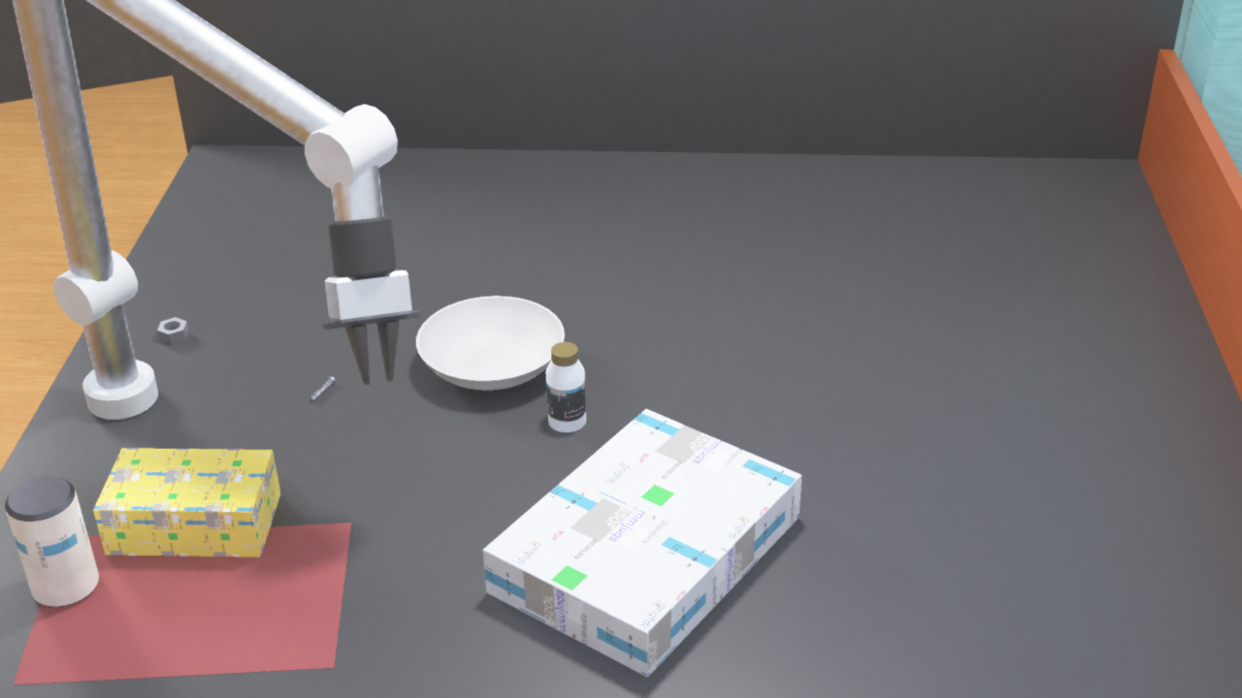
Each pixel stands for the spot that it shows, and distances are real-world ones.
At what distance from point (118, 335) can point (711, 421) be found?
26.79 inches

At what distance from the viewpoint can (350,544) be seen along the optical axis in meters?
1.665

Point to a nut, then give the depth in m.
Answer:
(173, 331), 1.963 m

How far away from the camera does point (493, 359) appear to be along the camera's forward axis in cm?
192.7

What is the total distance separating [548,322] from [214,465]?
45.6 cm

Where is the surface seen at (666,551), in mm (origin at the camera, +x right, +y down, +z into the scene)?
(44, 198, 1562)

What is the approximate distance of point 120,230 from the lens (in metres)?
3.462

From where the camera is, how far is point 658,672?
59.50 inches

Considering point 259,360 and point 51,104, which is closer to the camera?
point 51,104

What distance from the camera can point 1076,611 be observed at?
61.80 inches

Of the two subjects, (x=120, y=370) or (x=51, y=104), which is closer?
(x=51, y=104)

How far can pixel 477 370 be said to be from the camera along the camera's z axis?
190.7 centimetres

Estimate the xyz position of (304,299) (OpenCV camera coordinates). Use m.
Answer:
(-0.408, -0.064, 2.048)

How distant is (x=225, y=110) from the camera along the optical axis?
2362 mm

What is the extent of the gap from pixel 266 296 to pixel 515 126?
0.496 metres

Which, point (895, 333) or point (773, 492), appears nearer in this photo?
point (773, 492)

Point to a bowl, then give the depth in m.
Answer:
(489, 341), 1.956 m

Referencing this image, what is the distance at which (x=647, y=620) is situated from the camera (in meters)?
1.484

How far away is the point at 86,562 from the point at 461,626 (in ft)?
1.250
